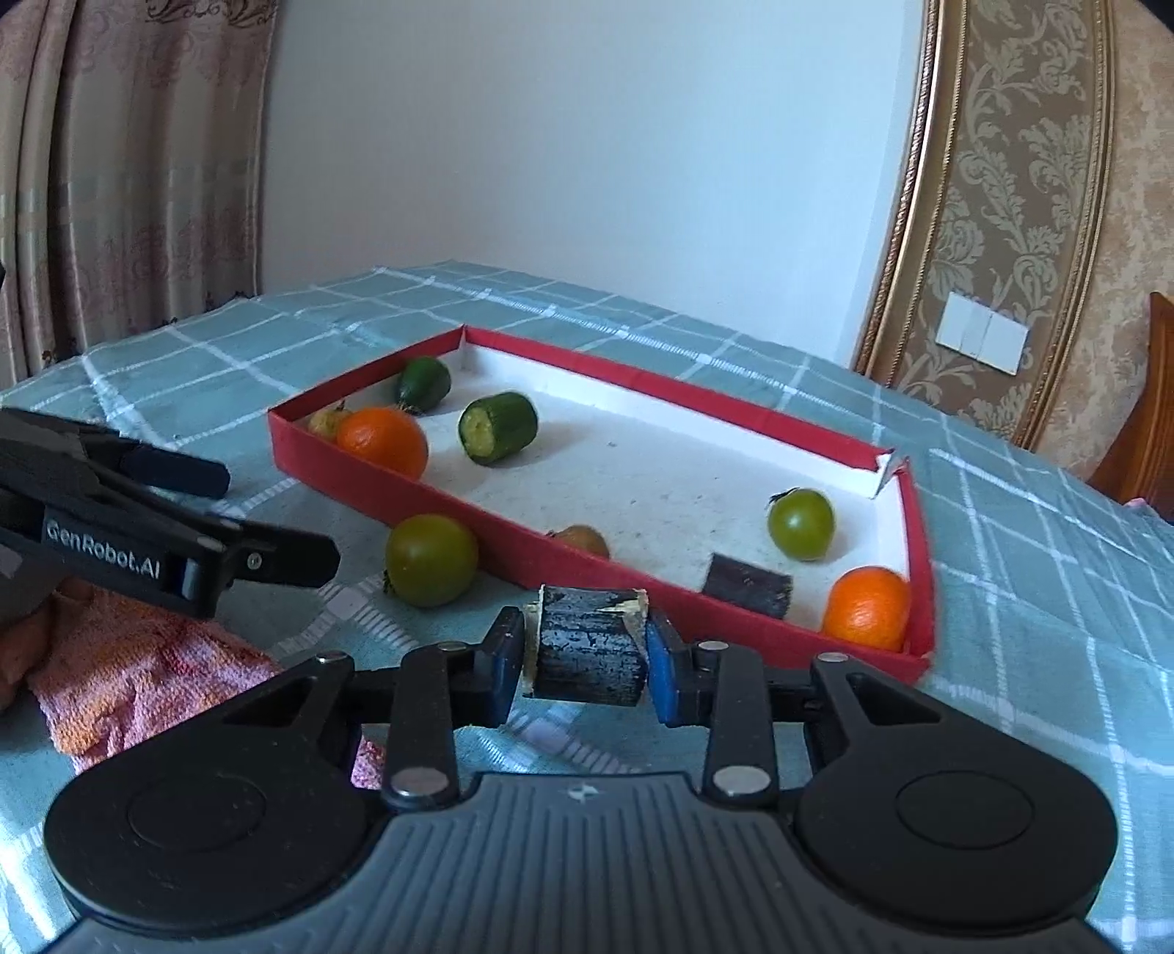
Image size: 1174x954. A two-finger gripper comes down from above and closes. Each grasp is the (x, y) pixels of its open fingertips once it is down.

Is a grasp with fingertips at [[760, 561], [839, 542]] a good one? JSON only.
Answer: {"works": true}

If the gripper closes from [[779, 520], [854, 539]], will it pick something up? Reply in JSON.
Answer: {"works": false, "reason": "finger_hits_object"}

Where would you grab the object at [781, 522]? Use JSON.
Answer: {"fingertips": [[733, 536], [843, 542]]}

